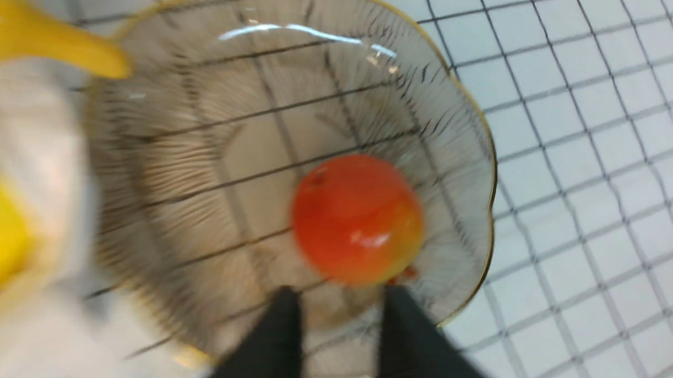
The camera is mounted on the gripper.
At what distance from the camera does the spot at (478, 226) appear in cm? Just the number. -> 32.3
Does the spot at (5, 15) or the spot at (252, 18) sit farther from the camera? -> spot at (252, 18)
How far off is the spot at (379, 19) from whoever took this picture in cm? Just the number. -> 33.2
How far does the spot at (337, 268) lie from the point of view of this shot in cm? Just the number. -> 26.7
